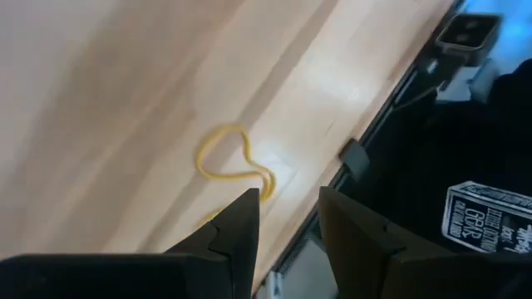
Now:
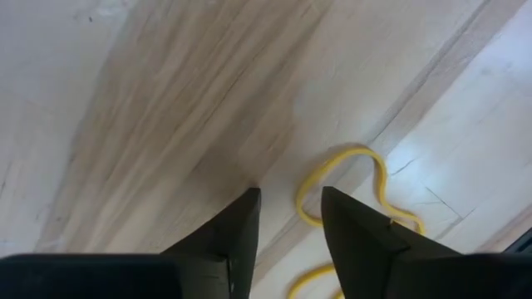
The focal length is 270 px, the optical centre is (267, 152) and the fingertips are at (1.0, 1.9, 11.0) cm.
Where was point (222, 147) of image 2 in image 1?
[147, 126]
